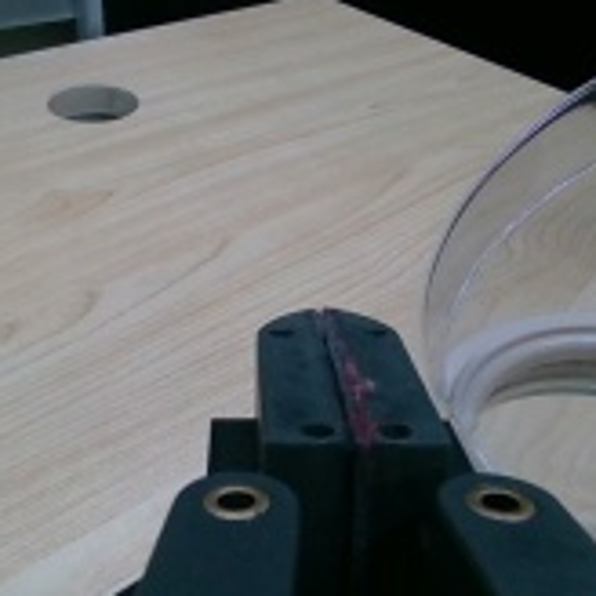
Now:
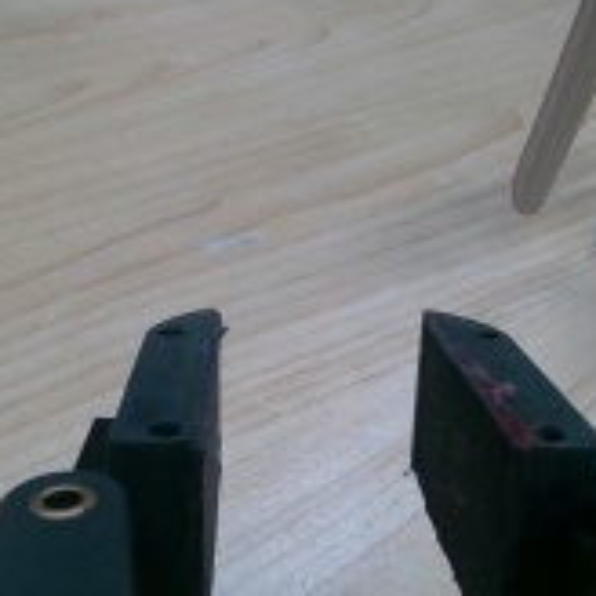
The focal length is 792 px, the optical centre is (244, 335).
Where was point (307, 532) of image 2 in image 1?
out of view
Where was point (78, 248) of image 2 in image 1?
out of view
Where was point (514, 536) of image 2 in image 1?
on the gripper
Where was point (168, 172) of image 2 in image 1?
out of view
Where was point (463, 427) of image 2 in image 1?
on the gripper
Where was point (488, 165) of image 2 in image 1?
hidden
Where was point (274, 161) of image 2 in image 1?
out of view
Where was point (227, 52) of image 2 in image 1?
out of view
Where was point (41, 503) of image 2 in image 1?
on the gripper
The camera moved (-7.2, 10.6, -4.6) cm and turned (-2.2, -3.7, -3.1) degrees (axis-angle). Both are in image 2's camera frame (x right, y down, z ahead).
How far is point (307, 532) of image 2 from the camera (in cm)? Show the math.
Match in image 1: out of view, so can't triangulate
Estimated depth ~ 15.7 cm
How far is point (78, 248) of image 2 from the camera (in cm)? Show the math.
Match in image 1: out of view, so can't triangulate
Estimated depth ~ 22.1 cm
